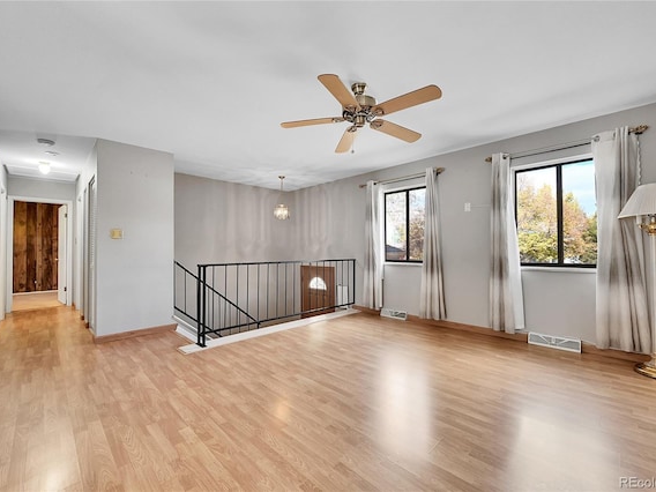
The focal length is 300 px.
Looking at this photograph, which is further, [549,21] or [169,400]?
[169,400]

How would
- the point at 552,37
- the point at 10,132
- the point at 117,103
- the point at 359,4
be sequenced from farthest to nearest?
1. the point at 10,132
2. the point at 117,103
3. the point at 552,37
4. the point at 359,4

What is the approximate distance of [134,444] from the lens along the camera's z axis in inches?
72.1

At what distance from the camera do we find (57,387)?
8.48 feet

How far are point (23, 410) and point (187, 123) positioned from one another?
9.82ft

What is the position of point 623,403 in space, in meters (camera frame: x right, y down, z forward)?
(2.28, 1.22, 2.34)

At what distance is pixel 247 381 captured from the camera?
8.90 ft

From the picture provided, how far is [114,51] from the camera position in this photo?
216 cm

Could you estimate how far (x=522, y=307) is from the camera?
386 centimetres

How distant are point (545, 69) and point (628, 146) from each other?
155 cm

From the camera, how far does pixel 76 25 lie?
75.4 inches

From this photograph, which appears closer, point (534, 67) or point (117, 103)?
point (534, 67)

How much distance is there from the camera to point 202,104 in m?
2.98

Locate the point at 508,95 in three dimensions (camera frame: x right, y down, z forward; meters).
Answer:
(1.73, -1.45, 2.89)

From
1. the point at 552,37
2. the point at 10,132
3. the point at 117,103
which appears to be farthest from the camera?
the point at 10,132

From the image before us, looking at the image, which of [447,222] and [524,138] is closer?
[524,138]

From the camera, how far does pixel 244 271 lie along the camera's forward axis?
714 cm

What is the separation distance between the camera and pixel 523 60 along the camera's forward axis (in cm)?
235

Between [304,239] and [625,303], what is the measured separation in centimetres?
555

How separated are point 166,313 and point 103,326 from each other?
0.77 m

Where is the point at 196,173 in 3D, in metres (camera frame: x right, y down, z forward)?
(-2.60, -1.43, 5.88)

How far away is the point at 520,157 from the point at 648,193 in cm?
138

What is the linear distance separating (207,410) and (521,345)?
364 cm
